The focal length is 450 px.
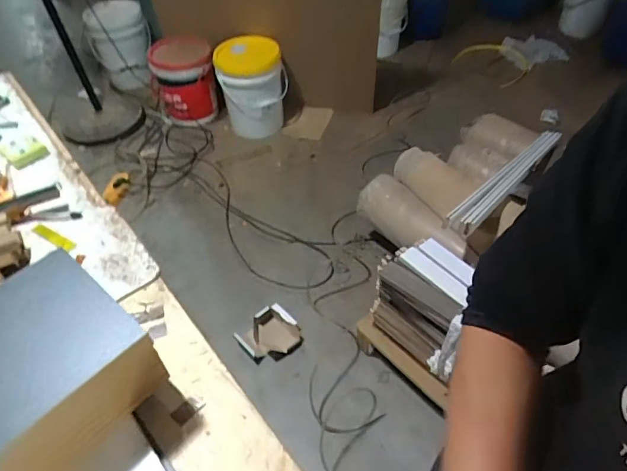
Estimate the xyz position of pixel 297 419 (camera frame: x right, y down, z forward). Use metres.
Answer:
(-0.047, 0.528, 1.302)

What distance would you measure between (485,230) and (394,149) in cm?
95.8

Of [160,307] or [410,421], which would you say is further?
[410,421]

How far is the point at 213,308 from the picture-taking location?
150.7 centimetres

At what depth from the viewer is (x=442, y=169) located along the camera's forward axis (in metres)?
1.627

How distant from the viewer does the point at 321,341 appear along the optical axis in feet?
4.824

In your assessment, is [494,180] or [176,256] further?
[176,256]

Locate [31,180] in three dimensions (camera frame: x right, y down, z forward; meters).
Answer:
(-0.493, -0.097, 0.794)

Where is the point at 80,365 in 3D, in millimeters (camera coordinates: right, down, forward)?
(-226, 126, 441)

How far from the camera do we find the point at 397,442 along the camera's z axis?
1244 millimetres

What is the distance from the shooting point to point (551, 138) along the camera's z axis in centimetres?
167.4

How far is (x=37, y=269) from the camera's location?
522mm

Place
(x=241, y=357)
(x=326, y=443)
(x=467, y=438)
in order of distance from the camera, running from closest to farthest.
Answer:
(x=467, y=438)
(x=326, y=443)
(x=241, y=357)

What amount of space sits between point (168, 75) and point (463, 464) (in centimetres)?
207.0

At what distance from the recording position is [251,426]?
1.687 ft

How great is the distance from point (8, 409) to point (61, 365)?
2.21 inches

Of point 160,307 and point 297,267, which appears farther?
point 297,267

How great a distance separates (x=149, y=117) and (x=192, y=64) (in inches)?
15.56

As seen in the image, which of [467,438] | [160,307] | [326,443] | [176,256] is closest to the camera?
[467,438]

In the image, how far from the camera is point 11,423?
1.359 ft

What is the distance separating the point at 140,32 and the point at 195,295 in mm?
1333

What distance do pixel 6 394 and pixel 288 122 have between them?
214.9 cm

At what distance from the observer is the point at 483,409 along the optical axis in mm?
333
